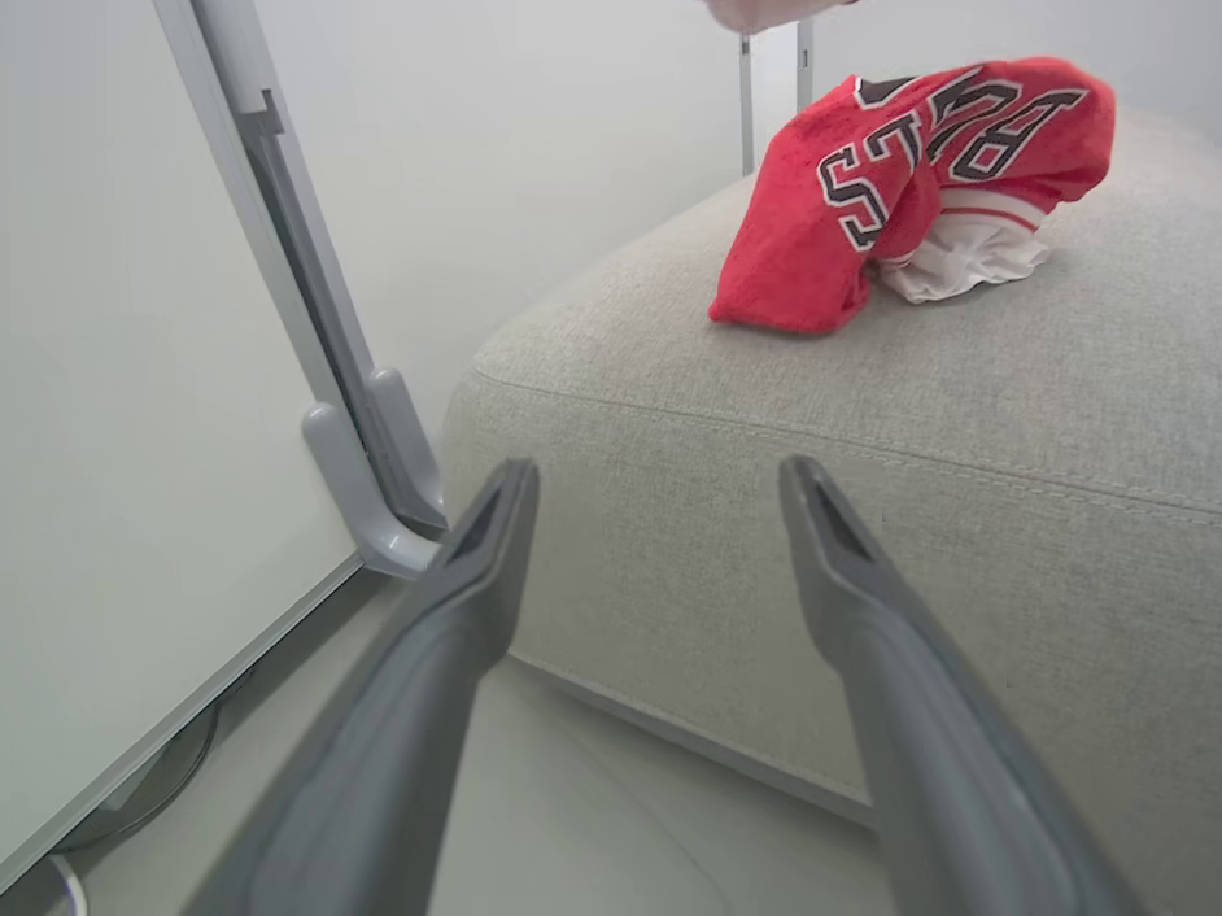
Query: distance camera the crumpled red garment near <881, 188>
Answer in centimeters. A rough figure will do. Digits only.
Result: 29
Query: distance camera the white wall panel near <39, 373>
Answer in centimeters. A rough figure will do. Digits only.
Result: 40
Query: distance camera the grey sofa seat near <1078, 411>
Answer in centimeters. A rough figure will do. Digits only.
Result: 26
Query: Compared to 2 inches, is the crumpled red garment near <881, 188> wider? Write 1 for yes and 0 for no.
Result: 1
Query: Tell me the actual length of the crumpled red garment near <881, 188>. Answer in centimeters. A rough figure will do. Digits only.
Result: 19
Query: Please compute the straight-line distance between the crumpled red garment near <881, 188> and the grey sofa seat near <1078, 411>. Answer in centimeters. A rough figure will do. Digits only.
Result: 13
